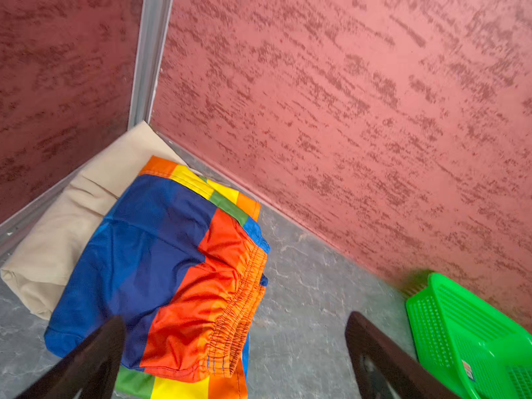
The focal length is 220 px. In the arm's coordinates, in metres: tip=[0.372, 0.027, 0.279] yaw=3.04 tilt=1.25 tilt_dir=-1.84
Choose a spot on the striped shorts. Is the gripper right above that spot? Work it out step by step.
Striped shorts: at (166, 262)
Going straight down, the gripper lands at: (137, 388)
Error right in the picture: about -0.003 m
Error up in the picture: about 0.124 m
Picture right, in the arm's axes = (cos(yaw), sin(yaw)) = (cos(3.04), sin(3.04)) = (-0.995, 0.101)
Picture up, in the arm's axes = (-sin(yaw), cos(yaw)) = (-0.101, -0.995)
Move = error right * picture right + error up * picture up = -0.003 * (-0.995, 0.101) + 0.124 * (-0.101, -0.995) = (-0.010, -0.124) m
Goal = tip + move = (0.372, 0.027) + (-0.010, -0.124) = (0.362, -0.097) m
Distance to move = sqrt((-0.010)^2 + (-0.124)^2) = 0.124 m
Lined up (within 0.02 m)? 0.124 >= 0.02, so no
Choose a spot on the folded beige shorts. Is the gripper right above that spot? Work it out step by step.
Folded beige shorts: at (69, 234)
Going straight down, the gripper lands at: (137, 388)
Error right in the picture: about -0.130 m
Error up in the picture: about 0.146 m
Picture right, in the arm's axes = (cos(yaw), sin(yaw)) = (cos(3.04), sin(3.04)) = (-0.995, 0.101)
Picture up, in the arm's axes = (-sin(yaw), cos(yaw)) = (-0.101, -0.995)
Move = error right * picture right + error up * picture up = -0.130 * (-0.995, 0.101) + 0.146 * (-0.101, -0.995) = (0.115, -0.158) m
Goal = tip + move = (0.372, 0.027) + (0.115, -0.158) = (0.487, -0.131) m
Distance to move = sqrt(0.115^2 + (-0.158)^2) = 0.195 m
Lined up (within 0.02 m)? 0.195 >= 0.02, so no
